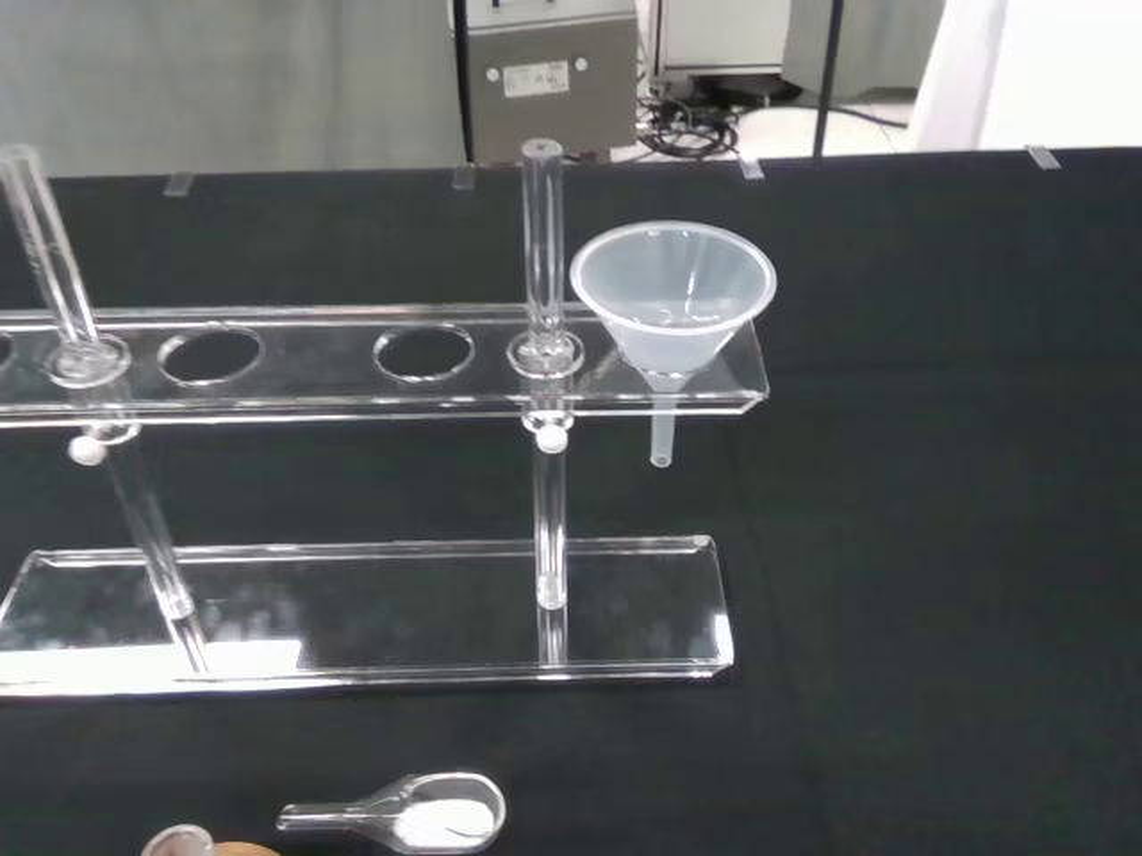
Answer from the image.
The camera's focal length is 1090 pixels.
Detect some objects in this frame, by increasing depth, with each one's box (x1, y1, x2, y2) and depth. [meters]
1. white plastic funnel: [571, 221, 776, 467]; 0.517 m
2. clear plastic scoop: [277, 772, 507, 854]; 0.523 m
3. clear acrylic rack: [0, 141, 769, 696]; 0.618 m
4. gray metal box: [468, 0, 639, 164]; 1.776 m
5. black cable: [637, 95, 739, 160]; 2.396 m

